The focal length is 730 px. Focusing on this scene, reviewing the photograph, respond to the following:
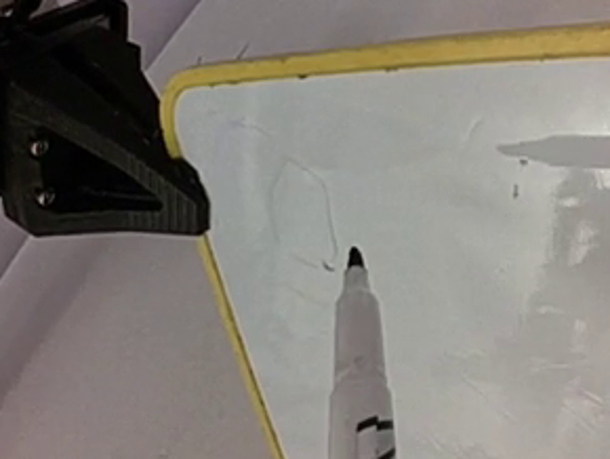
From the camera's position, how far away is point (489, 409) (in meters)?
0.184

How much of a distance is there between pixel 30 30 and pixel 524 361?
20.0 cm

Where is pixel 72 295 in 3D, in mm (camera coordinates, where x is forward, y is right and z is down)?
(575, -191, 56)

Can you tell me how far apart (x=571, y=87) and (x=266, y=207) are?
0.102m

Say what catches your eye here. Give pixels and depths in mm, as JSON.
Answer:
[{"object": "faint thin stroke", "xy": [335, 226], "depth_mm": 192}, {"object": "white marker", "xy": [358, 411], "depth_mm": 116}]

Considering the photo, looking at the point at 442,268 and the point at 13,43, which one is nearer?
the point at 442,268

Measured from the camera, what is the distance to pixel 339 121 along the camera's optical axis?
17.3 centimetres

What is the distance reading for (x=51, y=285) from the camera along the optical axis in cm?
60.9

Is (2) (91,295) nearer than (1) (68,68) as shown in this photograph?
No

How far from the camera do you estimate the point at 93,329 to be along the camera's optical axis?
0.531 meters

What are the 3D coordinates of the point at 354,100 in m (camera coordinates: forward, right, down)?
(0.167, 0.011, -0.030)

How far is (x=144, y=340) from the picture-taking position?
1.592 ft

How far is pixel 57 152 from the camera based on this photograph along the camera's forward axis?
0.242 metres

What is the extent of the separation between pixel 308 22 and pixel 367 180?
45.4 centimetres

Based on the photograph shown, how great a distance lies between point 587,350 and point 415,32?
38.3cm

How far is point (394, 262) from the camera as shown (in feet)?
0.598

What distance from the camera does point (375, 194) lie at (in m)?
0.176
